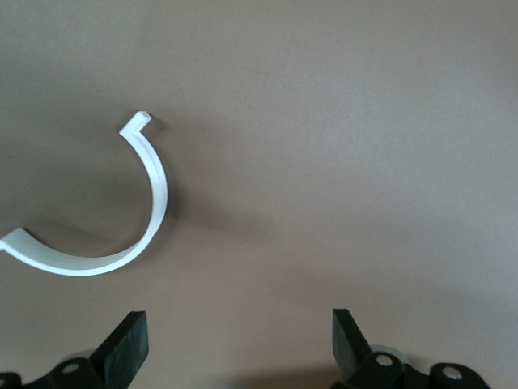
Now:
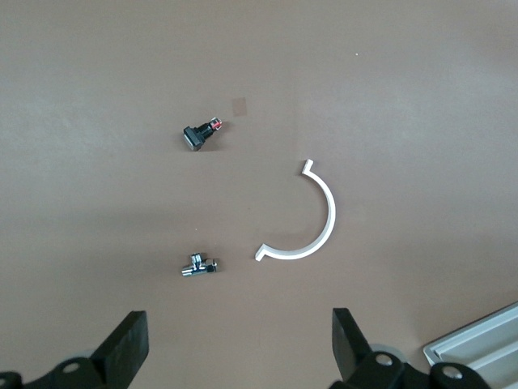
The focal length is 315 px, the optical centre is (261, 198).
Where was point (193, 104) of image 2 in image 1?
out of view
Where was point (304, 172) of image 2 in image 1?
[123, 132]
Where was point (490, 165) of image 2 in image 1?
[428, 241]
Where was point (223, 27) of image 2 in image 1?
out of view
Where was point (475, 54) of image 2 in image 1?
[490, 59]
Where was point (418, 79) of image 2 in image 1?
[389, 57]
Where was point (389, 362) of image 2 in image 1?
on the gripper
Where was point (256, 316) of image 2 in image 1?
out of view
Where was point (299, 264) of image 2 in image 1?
[77, 281]
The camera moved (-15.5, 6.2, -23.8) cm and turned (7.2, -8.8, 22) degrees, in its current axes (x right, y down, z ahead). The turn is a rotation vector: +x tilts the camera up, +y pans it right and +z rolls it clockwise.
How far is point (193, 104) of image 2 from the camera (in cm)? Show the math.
In image 1: out of view, so can't triangulate
Depth ≈ 53.3 cm
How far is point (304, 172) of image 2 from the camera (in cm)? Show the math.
In image 1: (123, 132)
Lens distortion: small
With the camera's turn undone = (123, 132) rotated by (-7.2, 8.8, -22) degrees = (171, 218)
Parallax in x = 171 − 304 = -133 px
Pixels from centre = 171 − 261 = -90 px
Depth = (focal length × move right − pixels from centre × move ahead) / parallax = (315 × (-15.5) − (-90) × (-23.8)) / (-133) = (-4882.5 − 2142) / (-133) = -7024.5 / (-133) = 52.8 cm
